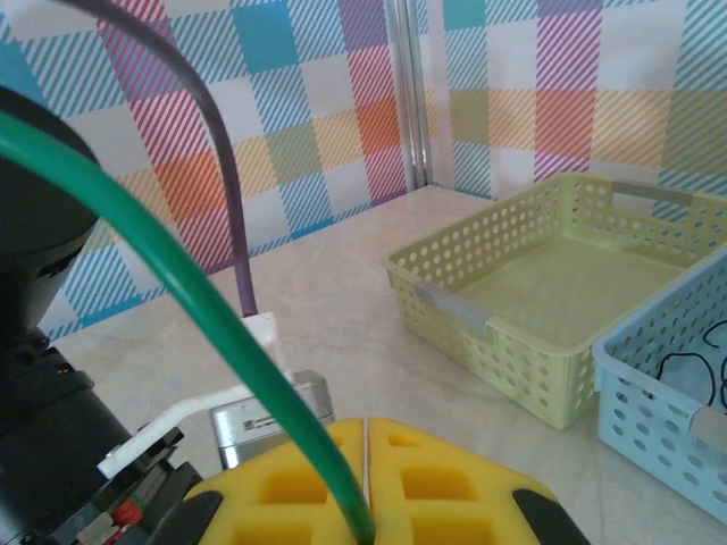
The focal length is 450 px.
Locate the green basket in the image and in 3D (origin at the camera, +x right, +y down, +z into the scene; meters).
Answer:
(568, 295), at (0.217, 0.022, 0.459)

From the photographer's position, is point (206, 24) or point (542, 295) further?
point (206, 24)

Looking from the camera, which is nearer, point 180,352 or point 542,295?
point 542,295

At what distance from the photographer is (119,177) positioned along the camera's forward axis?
61.2cm

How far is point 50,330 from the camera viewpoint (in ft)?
2.060

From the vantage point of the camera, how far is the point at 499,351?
0.338m

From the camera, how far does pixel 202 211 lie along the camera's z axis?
0.689 m

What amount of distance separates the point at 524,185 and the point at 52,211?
0.687m

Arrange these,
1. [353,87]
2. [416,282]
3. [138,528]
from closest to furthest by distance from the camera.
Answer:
1. [138,528]
2. [416,282]
3. [353,87]

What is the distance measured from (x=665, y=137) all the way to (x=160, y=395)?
61.6 cm

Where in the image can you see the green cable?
(172, 274)

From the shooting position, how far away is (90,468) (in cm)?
15.1

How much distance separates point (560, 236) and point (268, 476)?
22.44 inches

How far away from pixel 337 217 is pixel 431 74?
298 mm

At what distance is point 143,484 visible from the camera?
15.4 centimetres

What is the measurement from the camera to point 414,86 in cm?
80.2

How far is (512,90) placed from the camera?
0.648 m

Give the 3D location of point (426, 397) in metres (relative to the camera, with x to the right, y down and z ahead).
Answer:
(0.058, 0.105, 0.378)

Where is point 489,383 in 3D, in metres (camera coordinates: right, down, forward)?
(0.110, 0.092, 0.375)
